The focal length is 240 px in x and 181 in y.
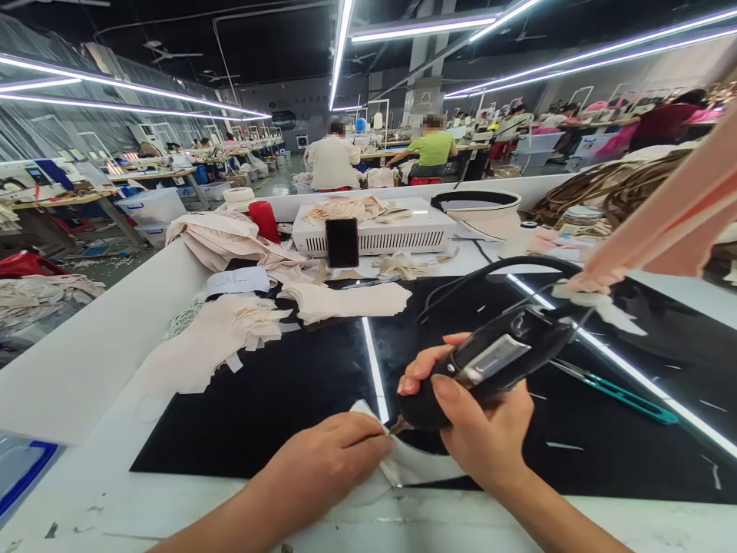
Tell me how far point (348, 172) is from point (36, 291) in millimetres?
2687

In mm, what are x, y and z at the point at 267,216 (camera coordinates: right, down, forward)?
(-283, -225, 629)

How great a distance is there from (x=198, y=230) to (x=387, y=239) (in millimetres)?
445

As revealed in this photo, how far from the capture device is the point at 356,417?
0.828ft

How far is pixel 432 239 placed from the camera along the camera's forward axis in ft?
2.128

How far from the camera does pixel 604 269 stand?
0.398 ft

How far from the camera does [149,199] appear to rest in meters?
1.723

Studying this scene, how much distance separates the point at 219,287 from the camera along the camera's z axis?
0.446m

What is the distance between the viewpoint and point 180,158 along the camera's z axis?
96.45 inches

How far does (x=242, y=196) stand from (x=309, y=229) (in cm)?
29.5

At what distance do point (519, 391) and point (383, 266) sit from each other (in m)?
0.422

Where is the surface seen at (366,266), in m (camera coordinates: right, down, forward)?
(-0.008, -0.034, 0.607)

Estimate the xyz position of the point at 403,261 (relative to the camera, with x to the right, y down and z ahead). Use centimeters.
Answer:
(7.6, -4.8, 59.6)

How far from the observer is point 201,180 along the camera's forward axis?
2815 mm

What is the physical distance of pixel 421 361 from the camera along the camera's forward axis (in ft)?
0.680

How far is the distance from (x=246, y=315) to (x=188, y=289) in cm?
22.0

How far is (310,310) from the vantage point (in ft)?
1.344

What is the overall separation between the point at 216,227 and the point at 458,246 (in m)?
0.599
